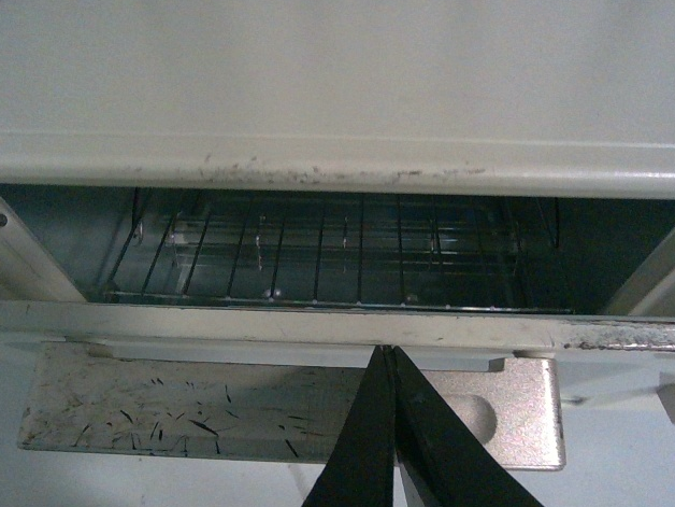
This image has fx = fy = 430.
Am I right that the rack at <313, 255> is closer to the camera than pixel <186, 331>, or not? No
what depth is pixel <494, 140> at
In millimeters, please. It's 122 mm away.
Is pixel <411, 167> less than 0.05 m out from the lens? No
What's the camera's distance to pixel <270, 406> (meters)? Somewhere near 0.098 m.
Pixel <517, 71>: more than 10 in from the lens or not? No
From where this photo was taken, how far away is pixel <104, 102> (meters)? Pixel <104, 102> sits about 0.136 m away.
